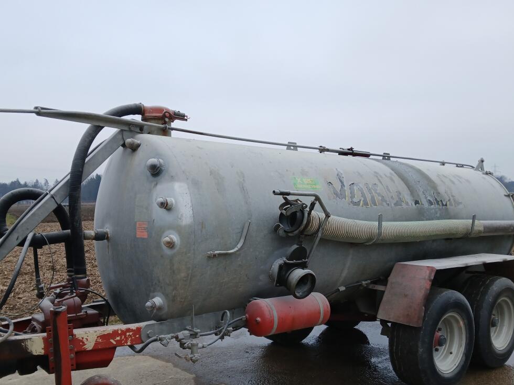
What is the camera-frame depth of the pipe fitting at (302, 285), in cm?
335.9
